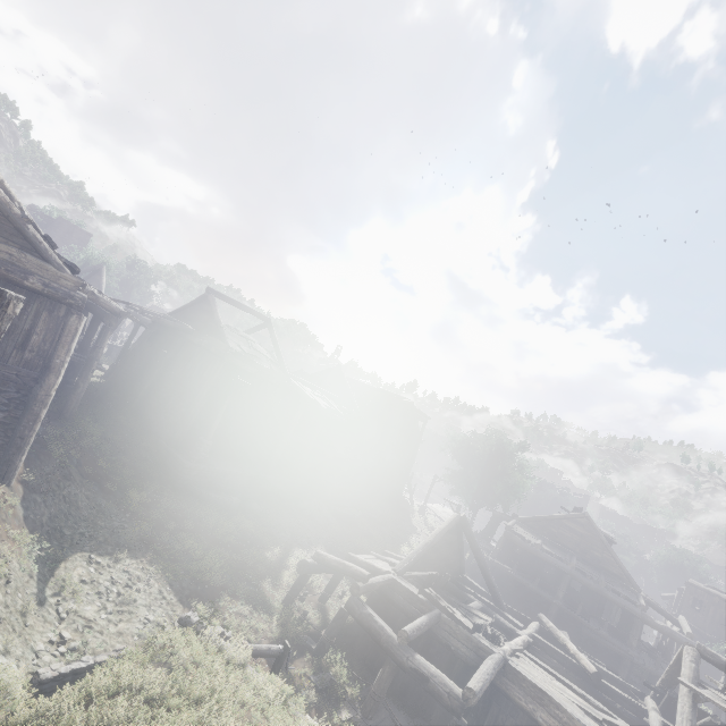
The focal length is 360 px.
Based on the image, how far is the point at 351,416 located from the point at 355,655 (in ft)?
58.9

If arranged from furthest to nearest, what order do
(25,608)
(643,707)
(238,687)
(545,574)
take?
(545,574), (643,707), (25,608), (238,687)

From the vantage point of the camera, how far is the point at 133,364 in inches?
970

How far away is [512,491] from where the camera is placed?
41406mm

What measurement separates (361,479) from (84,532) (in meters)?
26.7

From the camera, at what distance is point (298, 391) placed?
76.2 ft

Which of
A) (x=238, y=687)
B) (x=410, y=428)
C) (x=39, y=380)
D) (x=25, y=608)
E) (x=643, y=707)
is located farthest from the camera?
(x=410, y=428)

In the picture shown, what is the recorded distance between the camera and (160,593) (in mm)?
11422

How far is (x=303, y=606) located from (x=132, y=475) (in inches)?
367

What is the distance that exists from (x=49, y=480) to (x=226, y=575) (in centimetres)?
694

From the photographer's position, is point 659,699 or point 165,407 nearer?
point 659,699

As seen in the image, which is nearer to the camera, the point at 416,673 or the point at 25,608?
the point at 25,608

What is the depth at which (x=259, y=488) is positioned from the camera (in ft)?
68.7

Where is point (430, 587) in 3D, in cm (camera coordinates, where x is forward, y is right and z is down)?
(1445, 269, 892)

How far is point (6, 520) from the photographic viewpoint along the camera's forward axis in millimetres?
9383

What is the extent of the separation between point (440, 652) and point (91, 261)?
177ft

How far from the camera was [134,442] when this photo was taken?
18.5 m

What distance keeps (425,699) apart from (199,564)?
9.04m

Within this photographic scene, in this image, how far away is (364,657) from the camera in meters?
13.5

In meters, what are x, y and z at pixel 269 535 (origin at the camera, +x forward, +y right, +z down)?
(18.34, -4.73, 8.74)

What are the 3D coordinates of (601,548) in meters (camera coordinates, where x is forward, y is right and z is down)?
(26.48, 17.42, 13.53)

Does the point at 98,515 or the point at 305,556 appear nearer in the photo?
the point at 98,515

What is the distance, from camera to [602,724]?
10945mm
